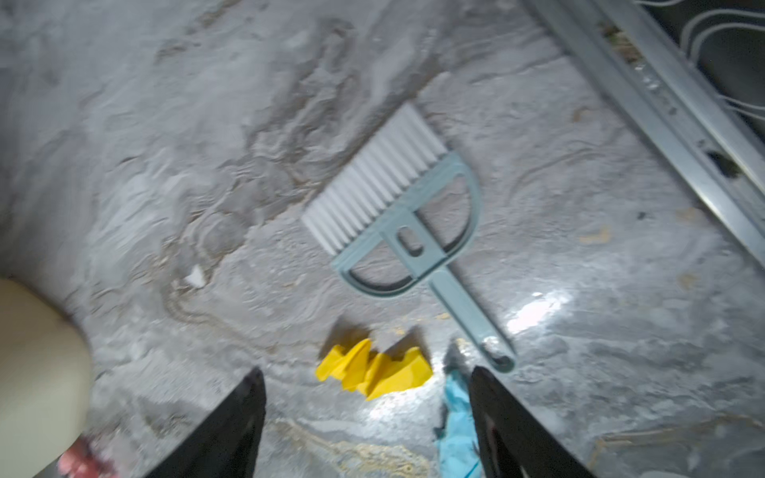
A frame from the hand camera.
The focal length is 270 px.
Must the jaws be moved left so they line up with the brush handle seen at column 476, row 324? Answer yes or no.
No
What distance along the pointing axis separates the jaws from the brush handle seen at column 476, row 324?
It's 7.1 cm.
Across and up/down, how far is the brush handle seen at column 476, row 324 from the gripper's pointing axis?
The gripper should go 7.3 cm right and 4.3 cm down.
